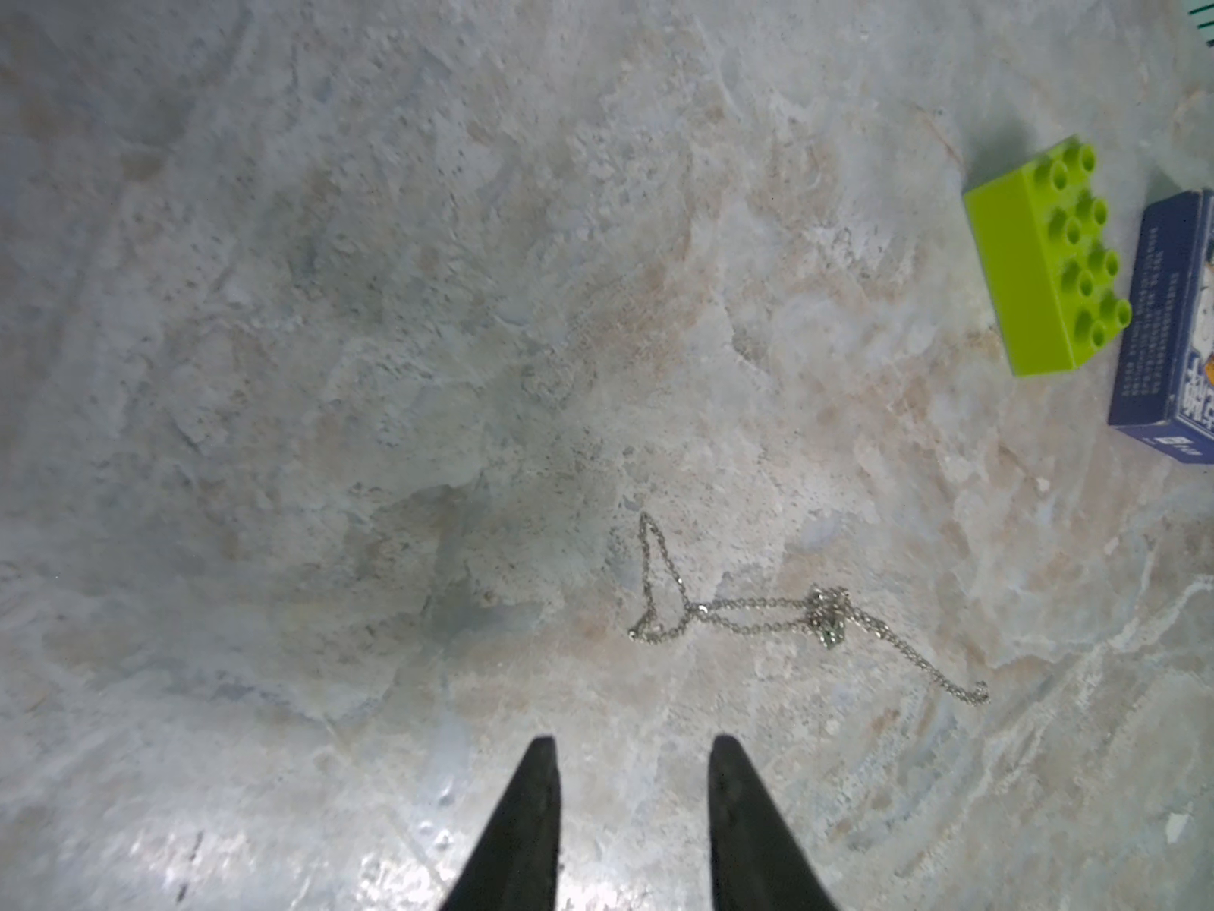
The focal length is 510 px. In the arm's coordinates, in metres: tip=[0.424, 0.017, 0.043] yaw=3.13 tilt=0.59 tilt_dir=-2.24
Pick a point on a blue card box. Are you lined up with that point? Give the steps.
Blue card box: at (1190, 331)
Going straight down, the gripper lands at: (579, 679)
Offset right in the picture: about 0.237 m
Offset up in the picture: about 0.098 m
Picture right, in the arm's axes = (cos(yaw), sin(yaw)) = (cos(3.13), sin(3.13)) = (-1.000, 0.012)
Picture up, in the arm's axes = (-sin(yaw), cos(yaw)) = (-0.012, -1.000)
Move = offset right * picture right + offset up * picture up = 0.237 * (-1.000, 0.012) + 0.098 * (-0.012, -1.000) = (-0.238, -0.095) m
Target = tip + move = (0.424, 0.017) + (-0.238, -0.095) = (0.186, -0.078) m
Length of the move = sqrt((-0.238)^2 + (-0.095)^2) = 0.256 m
Lined up (within 0.02 m)? 0.256 >= 0.02, so no
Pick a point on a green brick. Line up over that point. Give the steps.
Green brick: at (1041, 260)
Going straight down, the gripper lands at: (579, 679)
Offset right in the picture: about 0.147 m
Offset up in the picture: about 0.111 m
Picture right, in the arm's axes = (cos(yaw), sin(yaw)) = (cos(3.13), sin(3.13)) = (-1.000, 0.012)
Picture up, in the arm's axes = (-sin(yaw), cos(yaw)) = (-0.012, -1.000)
Move = offset right * picture right + offset up * picture up = 0.147 * (-1.000, 0.012) + 0.111 * (-0.012, -1.000) = (-0.148, -0.109) m
Target = tip + move = (0.424, 0.017) + (-0.148, -0.109) = (0.276, -0.092) m
Length of the move = sqrt((-0.148)^2 + (-0.109)^2) = 0.184 m
Lined up before the move (within 0.02 m)? 0.184 >= 0.02, so no
